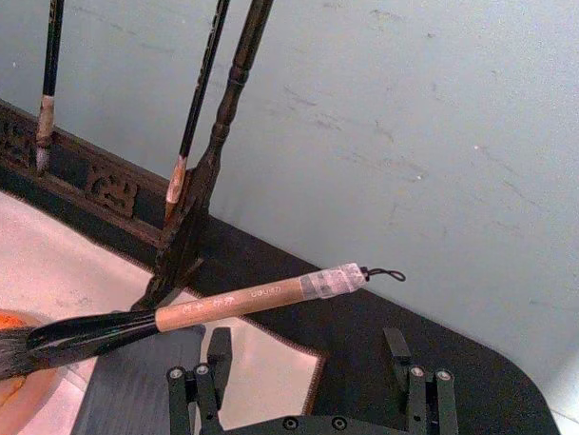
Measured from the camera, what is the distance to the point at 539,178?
0.379 metres

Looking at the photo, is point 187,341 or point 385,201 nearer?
point 187,341

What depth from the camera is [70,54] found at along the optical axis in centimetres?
48.2

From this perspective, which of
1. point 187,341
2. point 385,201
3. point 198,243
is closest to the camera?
point 187,341

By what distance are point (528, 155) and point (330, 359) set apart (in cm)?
28.2

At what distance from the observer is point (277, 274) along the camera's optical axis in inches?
16.95

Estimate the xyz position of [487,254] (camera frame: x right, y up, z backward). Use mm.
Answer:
(223, -42, -420)

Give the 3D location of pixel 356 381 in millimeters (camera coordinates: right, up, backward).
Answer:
(59, -145, -329)

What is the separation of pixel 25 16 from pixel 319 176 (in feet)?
1.423

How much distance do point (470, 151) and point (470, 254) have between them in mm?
118

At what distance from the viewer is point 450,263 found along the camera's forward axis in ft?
1.430

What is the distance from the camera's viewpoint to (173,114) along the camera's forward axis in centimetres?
47.0

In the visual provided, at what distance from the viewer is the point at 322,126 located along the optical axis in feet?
1.388

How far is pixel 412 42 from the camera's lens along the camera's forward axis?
37.0 cm

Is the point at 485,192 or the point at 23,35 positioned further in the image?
the point at 23,35

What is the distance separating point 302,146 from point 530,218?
259mm

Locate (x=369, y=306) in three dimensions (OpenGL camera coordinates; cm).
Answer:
(9.4, -10.5, -43.8)

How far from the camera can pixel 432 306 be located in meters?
0.460

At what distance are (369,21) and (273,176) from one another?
0.197 metres

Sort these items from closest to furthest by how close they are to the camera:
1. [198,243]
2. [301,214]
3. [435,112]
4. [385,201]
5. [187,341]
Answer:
1. [187,341]
2. [198,243]
3. [435,112]
4. [385,201]
5. [301,214]

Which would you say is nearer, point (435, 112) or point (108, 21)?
point (435, 112)

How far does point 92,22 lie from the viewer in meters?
0.459

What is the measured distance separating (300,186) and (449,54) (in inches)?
8.16
